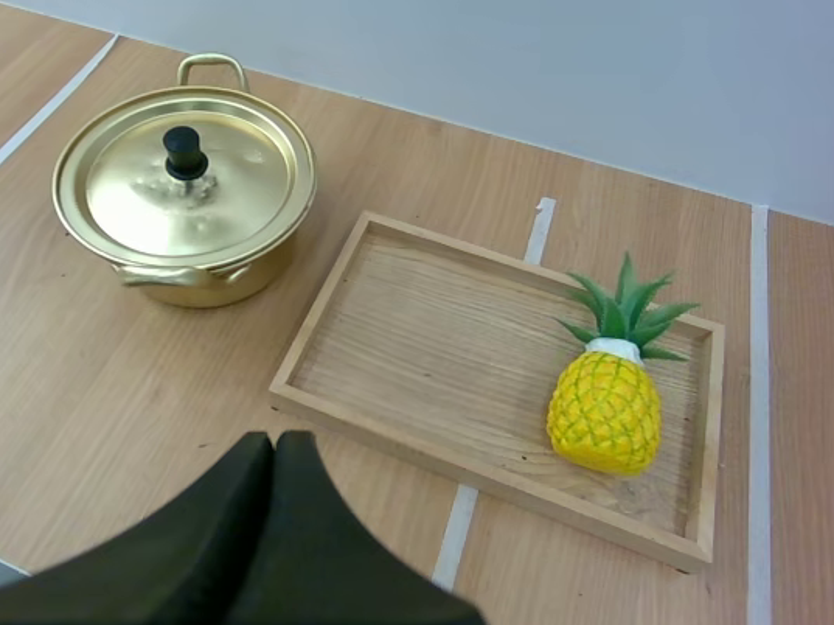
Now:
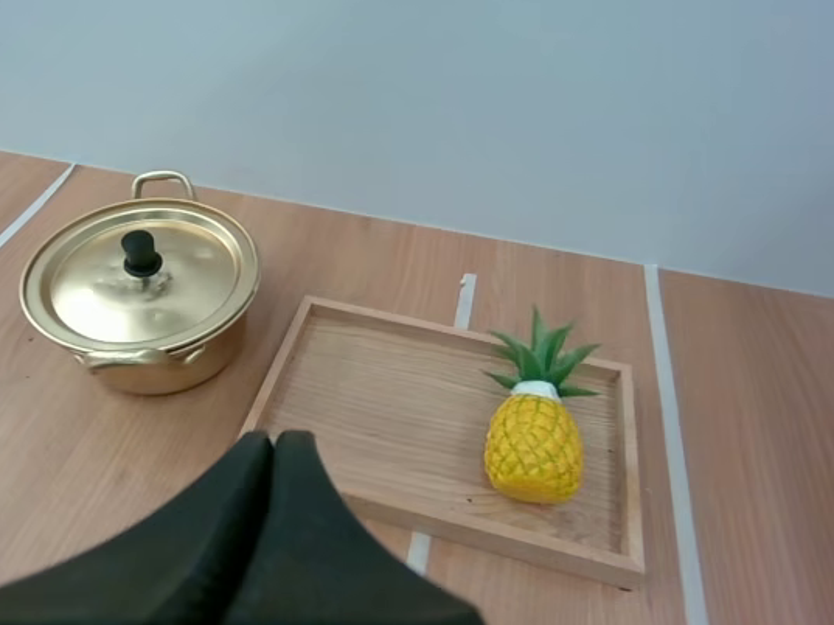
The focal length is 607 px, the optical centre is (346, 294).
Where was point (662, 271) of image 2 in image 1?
[773, 214]
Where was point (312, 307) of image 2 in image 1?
[370, 224]
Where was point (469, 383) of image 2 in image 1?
[537, 326]
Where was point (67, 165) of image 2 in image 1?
[110, 35]
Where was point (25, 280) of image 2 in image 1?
[59, 175]
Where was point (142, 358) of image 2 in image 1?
[181, 278]
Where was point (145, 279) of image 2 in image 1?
[188, 183]
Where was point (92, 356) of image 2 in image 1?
[127, 271]
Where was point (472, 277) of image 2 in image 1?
[551, 202]
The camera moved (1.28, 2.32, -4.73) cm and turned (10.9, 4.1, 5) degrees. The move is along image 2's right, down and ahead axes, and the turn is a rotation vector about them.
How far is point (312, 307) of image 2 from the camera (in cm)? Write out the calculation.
Match in image 1: (370, 224)
Lens distortion: small
With the camera's turn undone = (370, 224) rotated by (-10.9, -4.1, -5) degrees = (325, 340)
Disparity in y = 340 - 307 = 33 px
Pixels from centre = 340 - 294 = 46 px
Depth = (focal length · move down - pixels from centre · move ahead) / disparity = (607 · 2.32 - 46 · (-4.73)) / 33 = (1408.24 - (-217.58)) / 33 = 1625.82 / 33 = 49.3 cm
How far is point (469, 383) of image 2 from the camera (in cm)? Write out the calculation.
Match in image 1: (537, 326)
Lens distortion: small
With the camera's turn undone = (537, 326) rotated by (-10.9, -4.1, -5) degrees = (502, 427)
Disparity in y = 427 - 383 = 44 px
Pixels from centre = 427 - 294 = 133 px
Depth = (focal length · move down - pixels from centre · move ahead) / disparity = (607 · 2.32 - 133 · (-4.73)) / 44 = (1408.24 - (-629.09)) / 44 = 2037.33 / 44 = 46.3 cm
